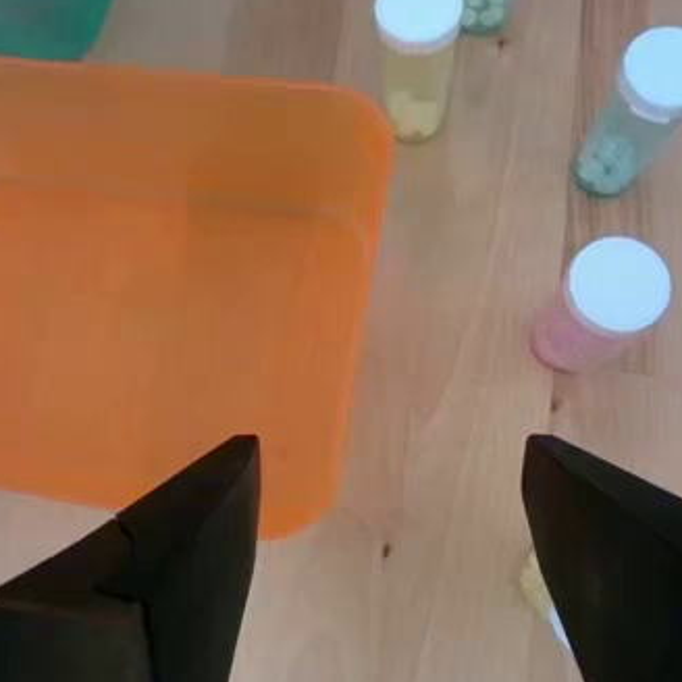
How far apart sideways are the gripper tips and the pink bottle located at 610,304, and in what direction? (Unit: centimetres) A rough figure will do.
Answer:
The side-to-side move that centers the gripper on the pink bottle located at 610,304 is 6cm to the right.
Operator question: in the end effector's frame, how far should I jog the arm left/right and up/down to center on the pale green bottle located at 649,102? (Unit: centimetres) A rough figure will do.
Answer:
In gripper coordinates, pointing the fingers straight at the pale green bottle located at 649,102 calls for a shift of 8cm to the right and 6cm up.
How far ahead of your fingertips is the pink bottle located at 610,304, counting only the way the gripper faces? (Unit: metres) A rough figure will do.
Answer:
Ignoring sideways offset, the pink bottle located at 610,304 is ahead of the fingertips along the tool axis by 0.08m.
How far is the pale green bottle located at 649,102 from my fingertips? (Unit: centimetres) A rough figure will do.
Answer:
Measured at the fingertips, my distance to the pale green bottle located at 649,102 is 15cm.
